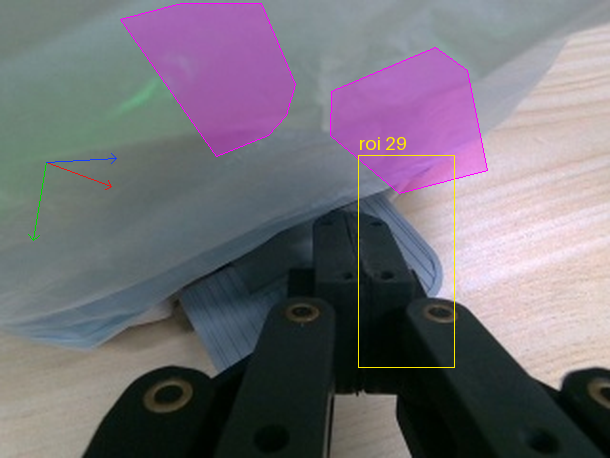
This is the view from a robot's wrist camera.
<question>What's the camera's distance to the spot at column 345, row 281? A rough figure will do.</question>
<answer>3 in</answer>
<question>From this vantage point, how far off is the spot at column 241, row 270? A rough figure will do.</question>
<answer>4 in</answer>
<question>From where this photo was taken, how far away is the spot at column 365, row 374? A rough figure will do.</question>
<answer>3 in</answer>
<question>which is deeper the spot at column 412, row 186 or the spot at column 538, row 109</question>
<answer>the spot at column 538, row 109</answer>
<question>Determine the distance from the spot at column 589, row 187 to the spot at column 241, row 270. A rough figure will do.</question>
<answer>6 in</answer>
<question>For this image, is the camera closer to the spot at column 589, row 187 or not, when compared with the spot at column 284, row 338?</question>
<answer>no</answer>
